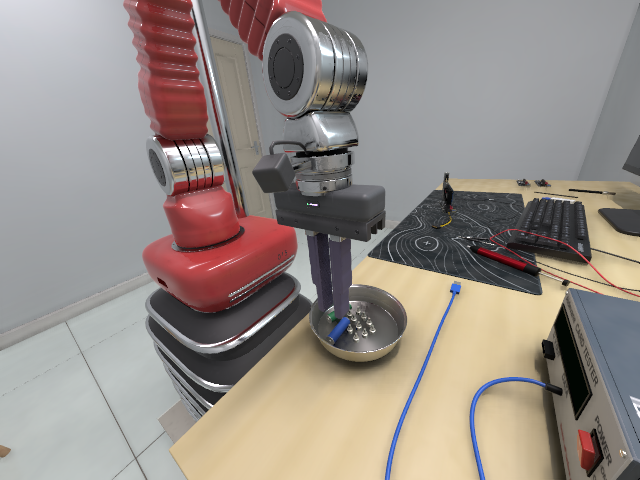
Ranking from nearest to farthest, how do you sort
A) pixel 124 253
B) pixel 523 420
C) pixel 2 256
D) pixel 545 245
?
1. pixel 523 420
2. pixel 545 245
3. pixel 2 256
4. pixel 124 253

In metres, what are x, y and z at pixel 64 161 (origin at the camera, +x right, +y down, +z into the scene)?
(-1.706, -0.524, 1.545)

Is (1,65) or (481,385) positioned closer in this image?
(481,385)

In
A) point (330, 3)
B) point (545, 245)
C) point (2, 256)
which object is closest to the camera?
point (545, 245)

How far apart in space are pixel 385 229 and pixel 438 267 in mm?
2257

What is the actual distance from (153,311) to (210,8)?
2.781 m

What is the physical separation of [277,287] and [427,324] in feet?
1.271

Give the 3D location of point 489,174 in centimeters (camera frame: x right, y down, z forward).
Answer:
(147.2, -56.9, 200.9)

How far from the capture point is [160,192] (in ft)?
6.641

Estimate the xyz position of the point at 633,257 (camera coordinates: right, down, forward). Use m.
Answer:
(0.682, 0.038, 0.503)

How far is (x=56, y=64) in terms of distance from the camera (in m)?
1.450

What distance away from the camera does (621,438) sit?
0.493ft

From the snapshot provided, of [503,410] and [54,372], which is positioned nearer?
[503,410]

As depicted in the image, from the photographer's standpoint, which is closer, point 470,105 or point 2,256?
point 2,256

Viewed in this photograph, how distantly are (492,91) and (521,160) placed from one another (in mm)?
589

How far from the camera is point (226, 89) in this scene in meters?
2.345

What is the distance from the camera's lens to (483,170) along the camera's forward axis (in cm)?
202.3

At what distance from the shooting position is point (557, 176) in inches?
69.76

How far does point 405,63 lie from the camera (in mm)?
2061

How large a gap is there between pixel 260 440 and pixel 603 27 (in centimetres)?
262.9

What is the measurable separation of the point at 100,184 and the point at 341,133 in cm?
223.2

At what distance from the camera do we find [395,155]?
2.403 m

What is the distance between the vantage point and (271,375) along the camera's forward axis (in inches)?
12.71
